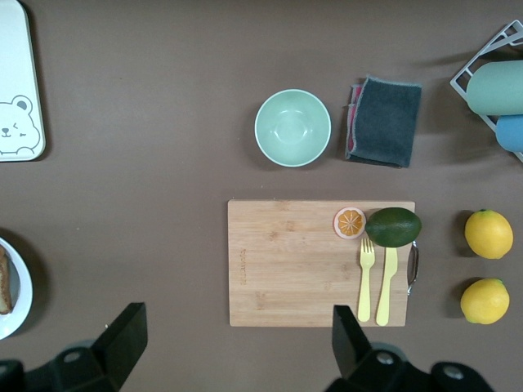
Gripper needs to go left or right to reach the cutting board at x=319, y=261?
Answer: Right.
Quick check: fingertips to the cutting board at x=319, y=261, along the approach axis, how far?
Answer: 0.399 m.
